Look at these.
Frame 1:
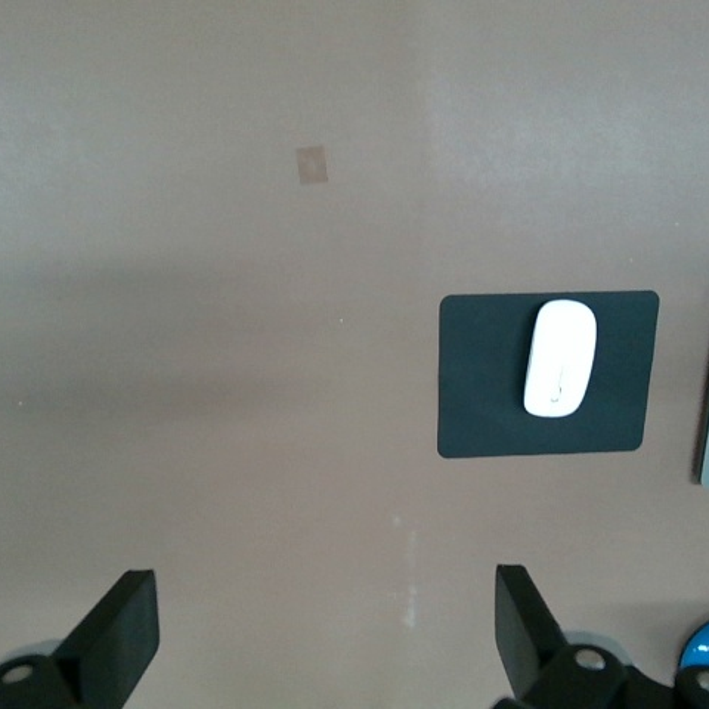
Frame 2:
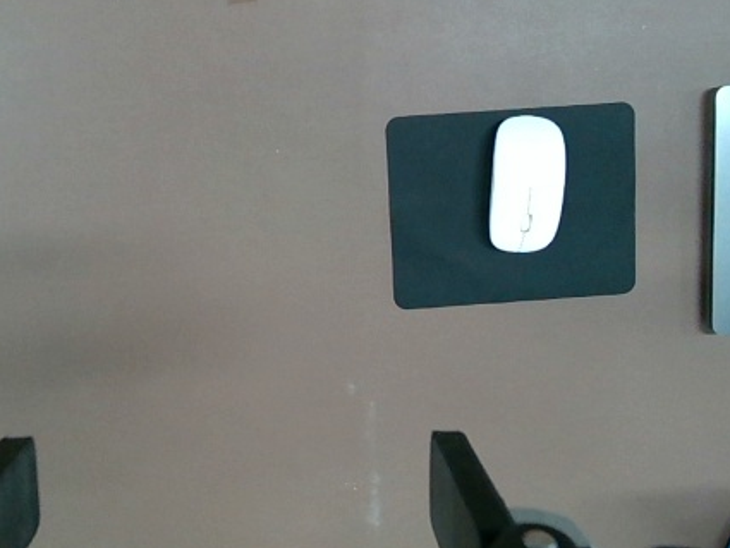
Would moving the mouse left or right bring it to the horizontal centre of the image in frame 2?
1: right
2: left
2
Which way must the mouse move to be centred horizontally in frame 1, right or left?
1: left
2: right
1
